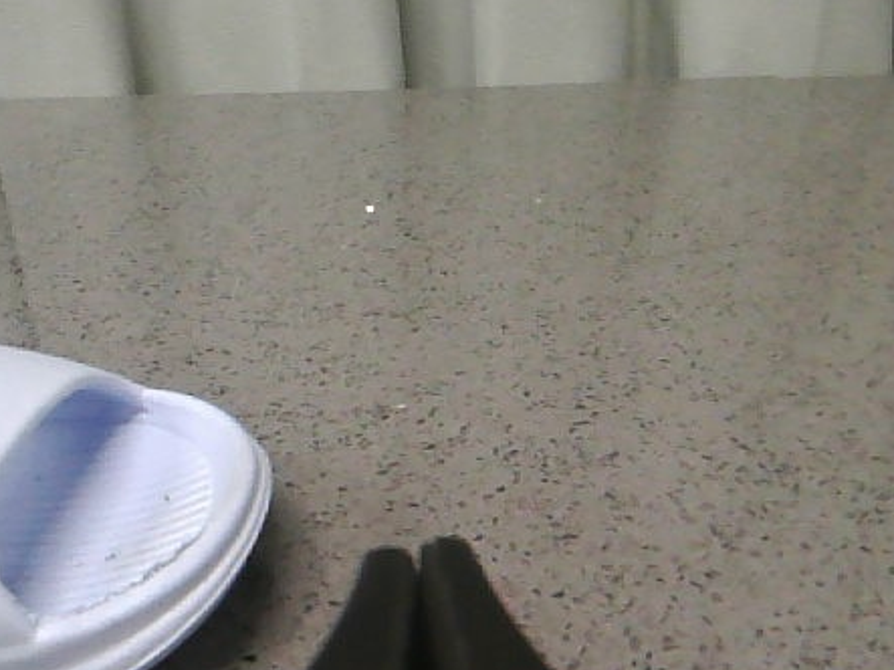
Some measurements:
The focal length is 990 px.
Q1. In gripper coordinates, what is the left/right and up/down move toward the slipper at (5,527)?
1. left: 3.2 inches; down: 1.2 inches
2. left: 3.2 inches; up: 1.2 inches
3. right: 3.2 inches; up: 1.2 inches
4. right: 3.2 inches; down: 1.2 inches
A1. 1

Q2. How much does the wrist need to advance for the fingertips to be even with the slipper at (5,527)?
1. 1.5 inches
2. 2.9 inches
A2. 2

